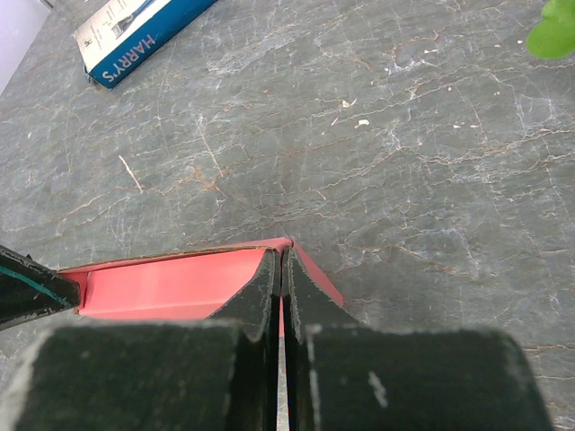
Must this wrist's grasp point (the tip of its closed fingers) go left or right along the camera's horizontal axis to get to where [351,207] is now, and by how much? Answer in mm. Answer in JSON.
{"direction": "right", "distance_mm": 47}

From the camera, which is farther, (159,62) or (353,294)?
(159,62)

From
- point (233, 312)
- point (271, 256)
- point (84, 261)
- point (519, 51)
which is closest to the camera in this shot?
point (233, 312)

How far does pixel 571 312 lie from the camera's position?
0.171 m

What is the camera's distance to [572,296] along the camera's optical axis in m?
0.173

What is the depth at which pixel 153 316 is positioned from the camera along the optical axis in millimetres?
176

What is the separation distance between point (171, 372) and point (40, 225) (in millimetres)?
424

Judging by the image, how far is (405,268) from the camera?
210mm

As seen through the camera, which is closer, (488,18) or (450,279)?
(450,279)

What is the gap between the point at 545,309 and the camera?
175 millimetres

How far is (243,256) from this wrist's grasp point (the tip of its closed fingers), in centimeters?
2.9

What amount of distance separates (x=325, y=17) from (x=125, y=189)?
0.253m

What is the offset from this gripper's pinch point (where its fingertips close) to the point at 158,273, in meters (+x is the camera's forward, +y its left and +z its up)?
(0.031, 0.063, -0.011)

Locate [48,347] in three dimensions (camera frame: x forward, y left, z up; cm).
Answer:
(3.3, 2.2, -1.2)

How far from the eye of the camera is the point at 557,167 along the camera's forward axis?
0.200m

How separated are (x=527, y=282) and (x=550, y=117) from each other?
0.106 metres

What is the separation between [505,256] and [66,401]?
0.702 feet

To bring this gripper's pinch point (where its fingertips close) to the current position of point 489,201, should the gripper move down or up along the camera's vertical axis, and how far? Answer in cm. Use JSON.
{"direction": "up", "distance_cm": 2.7}

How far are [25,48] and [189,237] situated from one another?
617 mm

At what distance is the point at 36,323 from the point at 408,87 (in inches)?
14.68

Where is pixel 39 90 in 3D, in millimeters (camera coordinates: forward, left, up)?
(512, 363, 186)

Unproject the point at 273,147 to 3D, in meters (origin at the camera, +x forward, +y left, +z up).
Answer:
(0.289, 0.010, 0.056)

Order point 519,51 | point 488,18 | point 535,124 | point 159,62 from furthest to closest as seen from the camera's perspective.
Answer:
point 159,62 → point 488,18 → point 519,51 → point 535,124

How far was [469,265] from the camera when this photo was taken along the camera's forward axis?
19.7 cm

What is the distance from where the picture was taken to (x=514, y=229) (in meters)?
0.195

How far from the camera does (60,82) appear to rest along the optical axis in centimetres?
49.5
